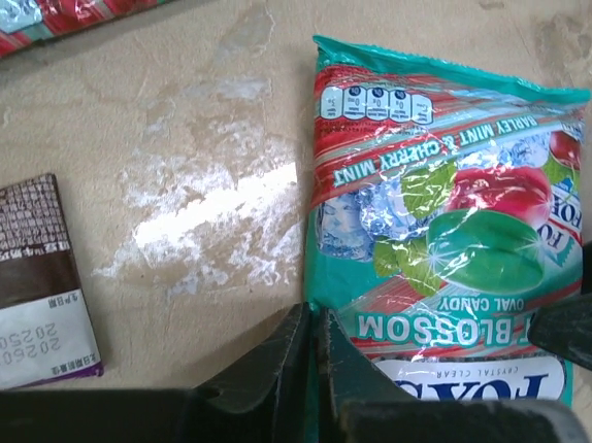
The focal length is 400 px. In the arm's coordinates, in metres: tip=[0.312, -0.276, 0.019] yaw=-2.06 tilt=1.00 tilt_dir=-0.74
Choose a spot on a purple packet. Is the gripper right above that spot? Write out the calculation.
Purple packet: pixel (46, 335)
Spot straight below the gripper: (314, 316)
Error right in the image ≈ -0.081 m
Error up in the image ≈ -0.003 m
Image right, in the arm's axes = (cos(yaw), sin(yaw)) = (cos(-2.06), sin(-2.06)) = (-0.470, -0.883)
Image up, in the arm's axes = (-sin(yaw), cos(yaw)) = (0.883, -0.470)
Move = error right · image right + error up · image up = -0.081 · (-0.470, -0.883) + (-0.003) · (0.883, -0.470) = (0.035, 0.073) m
Target = tip + move = (0.312, -0.276) + (0.035, 0.073) = (0.347, -0.203) m
Distance to move = √(0.035² + 0.073²) = 0.081 m
Lined up (within 0.02 m)? 0.081 ≥ 0.02, so no
